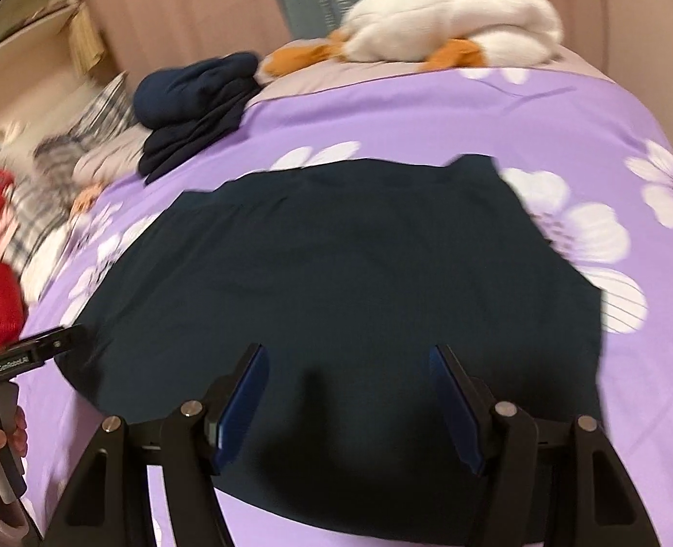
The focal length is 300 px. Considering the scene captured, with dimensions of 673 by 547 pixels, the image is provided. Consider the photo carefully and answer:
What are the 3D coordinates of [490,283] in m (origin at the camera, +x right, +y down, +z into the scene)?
(0.097, 0.006, 0.171)

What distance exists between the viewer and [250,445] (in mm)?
153

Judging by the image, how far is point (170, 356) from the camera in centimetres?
21.6

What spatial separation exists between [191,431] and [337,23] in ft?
4.113

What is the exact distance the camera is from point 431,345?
163 mm

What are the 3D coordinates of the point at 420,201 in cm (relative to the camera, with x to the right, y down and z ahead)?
(7.0, -6.0, 23.6)

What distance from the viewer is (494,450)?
0.191ft

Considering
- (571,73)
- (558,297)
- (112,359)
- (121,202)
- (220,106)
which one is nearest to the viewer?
(558,297)

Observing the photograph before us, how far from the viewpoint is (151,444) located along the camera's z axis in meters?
0.062

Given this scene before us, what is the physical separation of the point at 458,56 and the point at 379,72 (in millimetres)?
146

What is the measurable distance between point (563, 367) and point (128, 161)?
0.934 metres

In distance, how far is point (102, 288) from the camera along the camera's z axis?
299mm

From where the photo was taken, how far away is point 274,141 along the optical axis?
0.464 metres

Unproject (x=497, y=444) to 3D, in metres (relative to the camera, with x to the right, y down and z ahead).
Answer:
(0.041, 0.045, 0.060)

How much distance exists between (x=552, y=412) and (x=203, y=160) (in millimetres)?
621

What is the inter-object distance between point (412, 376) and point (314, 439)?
2.57 inches

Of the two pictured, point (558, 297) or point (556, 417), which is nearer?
point (556, 417)

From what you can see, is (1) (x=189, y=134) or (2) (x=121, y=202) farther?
(2) (x=121, y=202)

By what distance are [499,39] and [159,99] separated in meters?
0.661

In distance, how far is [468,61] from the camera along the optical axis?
37.3cm

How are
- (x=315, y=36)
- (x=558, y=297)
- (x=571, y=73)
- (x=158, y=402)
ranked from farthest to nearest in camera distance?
(x=315, y=36), (x=571, y=73), (x=158, y=402), (x=558, y=297)

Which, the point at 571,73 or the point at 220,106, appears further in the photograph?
the point at 220,106

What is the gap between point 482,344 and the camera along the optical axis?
0.153 m
